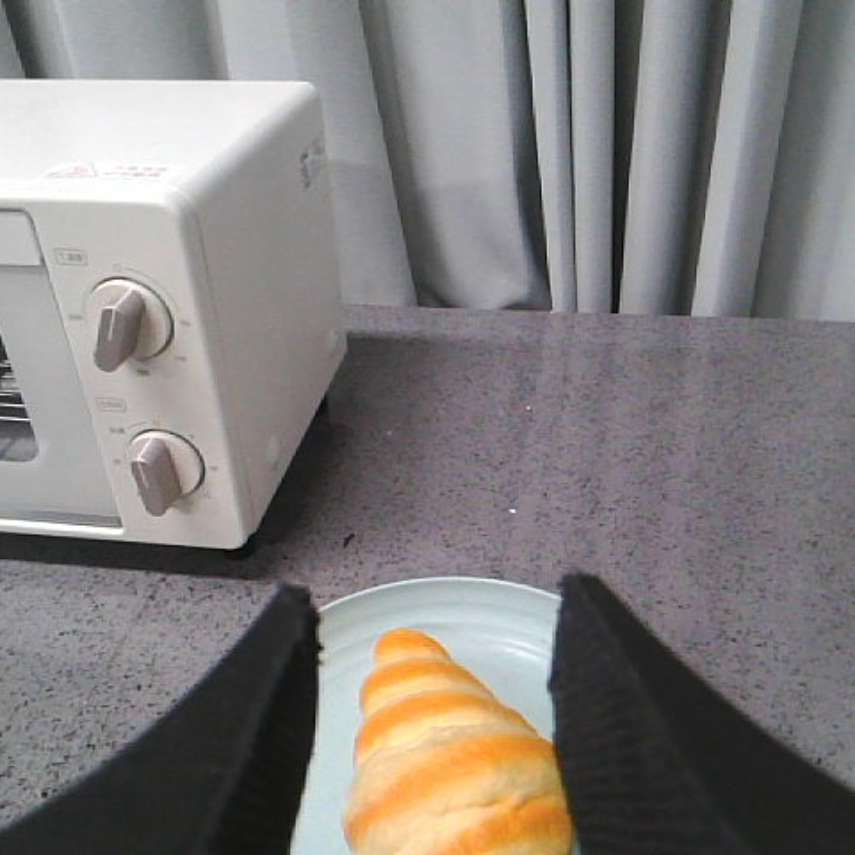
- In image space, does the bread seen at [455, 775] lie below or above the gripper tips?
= below
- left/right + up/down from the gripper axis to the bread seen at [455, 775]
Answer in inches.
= 0.2 right; 5.9 down
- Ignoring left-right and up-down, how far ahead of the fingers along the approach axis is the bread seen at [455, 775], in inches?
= 5.3
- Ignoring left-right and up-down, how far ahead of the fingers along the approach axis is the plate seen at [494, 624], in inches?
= 9.5
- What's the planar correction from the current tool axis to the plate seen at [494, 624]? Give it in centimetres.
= 2.6 right; 16.3 down
